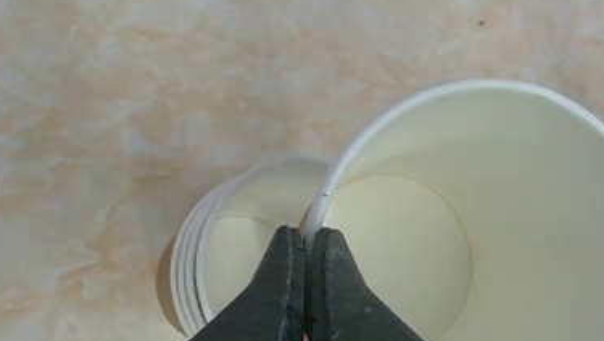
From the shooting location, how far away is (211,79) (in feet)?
1.324

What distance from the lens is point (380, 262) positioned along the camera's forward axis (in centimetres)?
21.1

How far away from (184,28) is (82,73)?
65 mm

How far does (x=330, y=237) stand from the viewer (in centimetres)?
13.8

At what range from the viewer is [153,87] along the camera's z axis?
1.275ft

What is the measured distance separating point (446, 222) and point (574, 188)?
0.161 ft

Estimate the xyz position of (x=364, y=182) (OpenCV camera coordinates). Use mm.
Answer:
(19, 4, 210)

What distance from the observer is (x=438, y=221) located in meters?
0.213

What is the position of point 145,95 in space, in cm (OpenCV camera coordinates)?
(-8.6, -4.2, 38.6)

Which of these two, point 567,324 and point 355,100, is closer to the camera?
point 567,324

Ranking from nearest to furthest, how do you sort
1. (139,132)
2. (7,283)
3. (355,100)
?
(7,283) → (139,132) → (355,100)

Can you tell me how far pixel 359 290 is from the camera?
4.27 inches

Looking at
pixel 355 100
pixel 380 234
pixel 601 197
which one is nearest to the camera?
pixel 601 197

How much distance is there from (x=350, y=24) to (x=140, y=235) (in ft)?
0.626

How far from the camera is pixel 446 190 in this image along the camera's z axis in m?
0.208

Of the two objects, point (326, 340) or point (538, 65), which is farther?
point (538, 65)

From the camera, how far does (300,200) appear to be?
0.283 meters

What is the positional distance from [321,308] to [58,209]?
286mm

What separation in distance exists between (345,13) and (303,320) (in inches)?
14.66

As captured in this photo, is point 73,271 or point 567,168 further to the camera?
point 73,271

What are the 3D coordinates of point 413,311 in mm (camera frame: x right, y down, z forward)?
(34, 43, 213)

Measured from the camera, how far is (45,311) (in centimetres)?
34.5

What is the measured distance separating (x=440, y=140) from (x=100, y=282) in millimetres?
234
